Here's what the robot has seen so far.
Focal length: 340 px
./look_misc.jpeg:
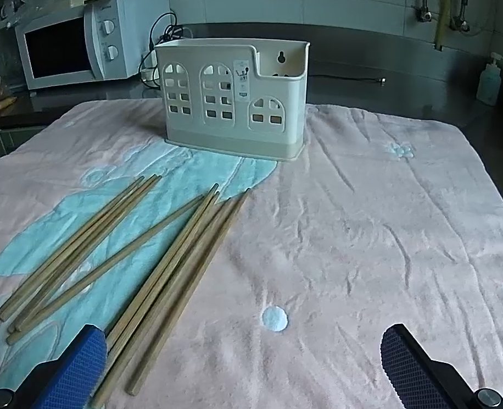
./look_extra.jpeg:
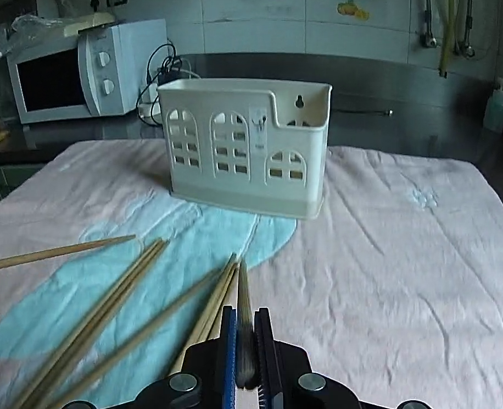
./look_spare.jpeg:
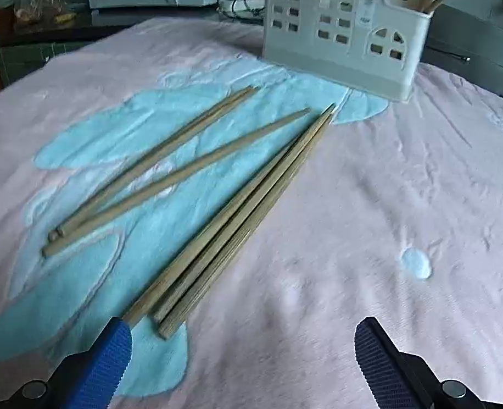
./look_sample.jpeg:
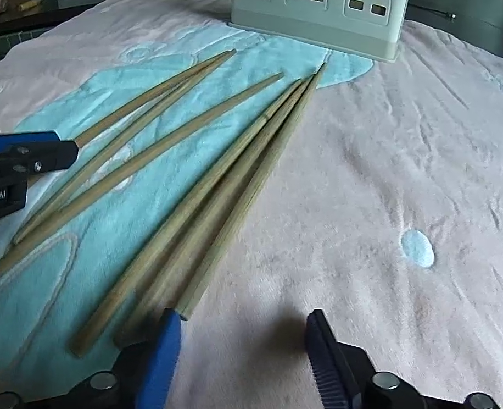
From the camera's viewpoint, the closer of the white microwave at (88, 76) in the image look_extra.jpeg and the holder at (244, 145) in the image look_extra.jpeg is the holder.
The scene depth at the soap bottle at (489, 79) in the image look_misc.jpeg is 30 in.
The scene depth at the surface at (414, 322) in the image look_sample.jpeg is 5 in.
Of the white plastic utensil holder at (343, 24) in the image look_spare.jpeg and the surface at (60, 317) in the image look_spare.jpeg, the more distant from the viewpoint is the white plastic utensil holder at (343, 24) in the image look_spare.jpeg.
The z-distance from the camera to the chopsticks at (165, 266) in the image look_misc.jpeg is 11 in.
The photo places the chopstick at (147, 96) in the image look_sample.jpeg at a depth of 9 in.
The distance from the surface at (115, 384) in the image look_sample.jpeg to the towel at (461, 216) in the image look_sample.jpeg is 7 in.
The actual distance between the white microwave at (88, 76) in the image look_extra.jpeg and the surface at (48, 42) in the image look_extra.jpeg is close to 8 in.
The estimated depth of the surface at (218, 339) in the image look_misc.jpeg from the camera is 9 in.
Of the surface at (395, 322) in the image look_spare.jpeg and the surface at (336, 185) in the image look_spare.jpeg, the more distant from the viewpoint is the surface at (336, 185) in the image look_spare.jpeg.
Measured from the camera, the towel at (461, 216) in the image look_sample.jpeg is 6 in away.
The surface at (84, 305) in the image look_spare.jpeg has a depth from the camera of 6 in.
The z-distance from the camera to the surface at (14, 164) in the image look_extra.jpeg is 30 in.
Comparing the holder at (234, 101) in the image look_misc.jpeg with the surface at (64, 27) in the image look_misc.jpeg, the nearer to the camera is the holder at (234, 101) in the image look_misc.jpeg.
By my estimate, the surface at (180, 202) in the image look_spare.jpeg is 8 in from the camera.
